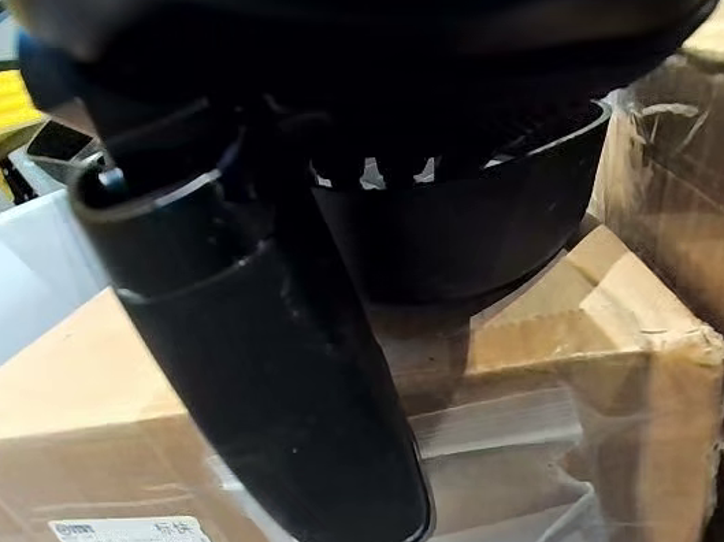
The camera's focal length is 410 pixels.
Straight-line distance, the surface at (153, 426) to the surface at (544, 318): 11.4 cm.
In this image, the depth of the surface at (464, 212) is roughly 8.5 cm.
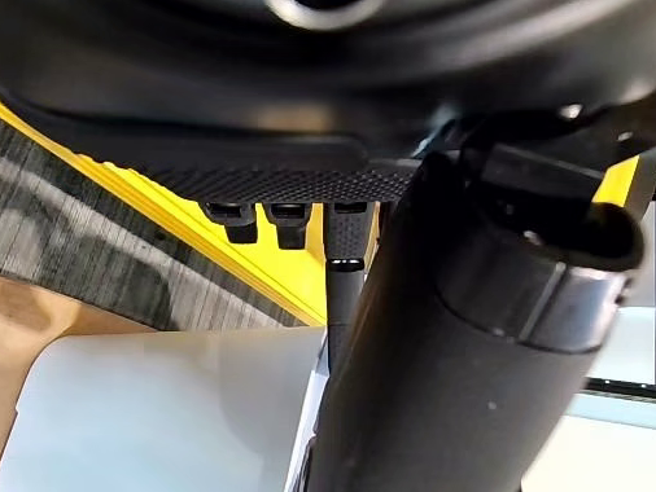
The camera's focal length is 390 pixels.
Straight-line distance, the surface at (574, 387) to the surface at (602, 275): 2.3 cm.
In this image, the depth of the surface at (462, 434) is roughly 6.7 cm.
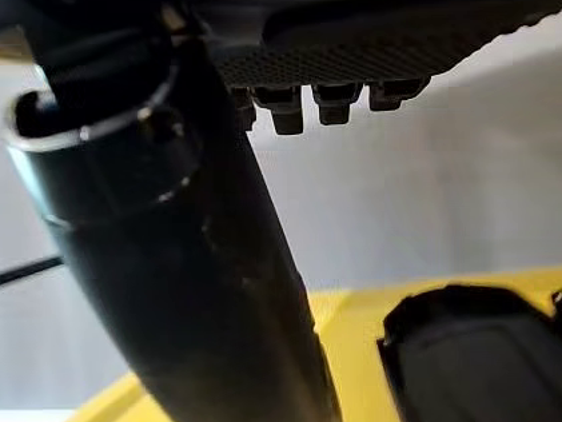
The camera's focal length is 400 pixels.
Straight-line distance, the surface at (236, 367) to the surface at (272, 373): 0.8 cm.
In this image, the depth of the surface at (272, 373) is roughly 7.3 cm.
